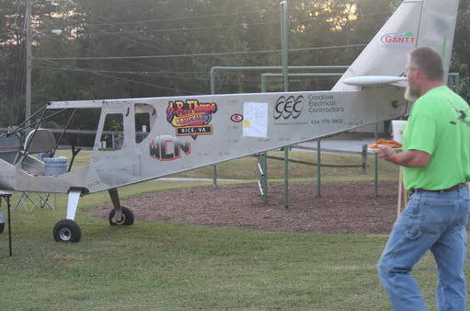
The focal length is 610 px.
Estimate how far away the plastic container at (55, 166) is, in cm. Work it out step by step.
Edge pixels: (42, 161), (68, 161)
Actual size ≈ 37.6 cm
Size in pixels = 68 - 42 = 26 px
Depth = focal length · actual size / size in pixels = 610 · 37.6 / 26 = 882.2 cm
